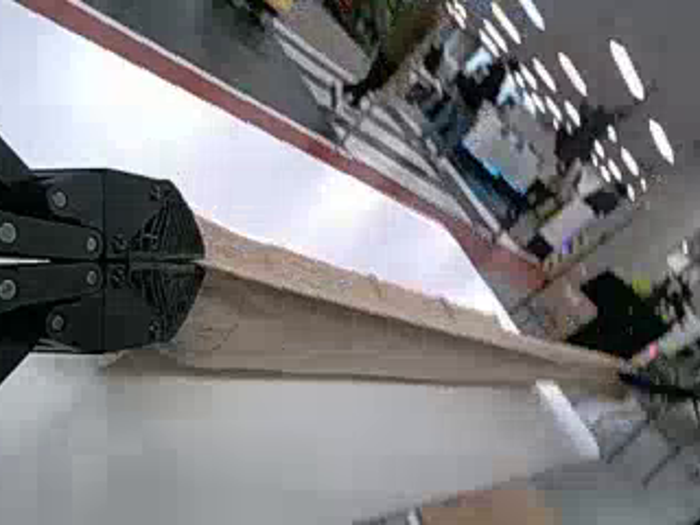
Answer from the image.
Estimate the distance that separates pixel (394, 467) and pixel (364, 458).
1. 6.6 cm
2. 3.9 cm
2
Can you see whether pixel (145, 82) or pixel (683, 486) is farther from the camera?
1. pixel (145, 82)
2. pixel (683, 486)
2
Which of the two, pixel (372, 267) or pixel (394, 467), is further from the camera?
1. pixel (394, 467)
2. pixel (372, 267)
2
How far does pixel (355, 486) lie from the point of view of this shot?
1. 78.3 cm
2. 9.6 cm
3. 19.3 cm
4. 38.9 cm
4
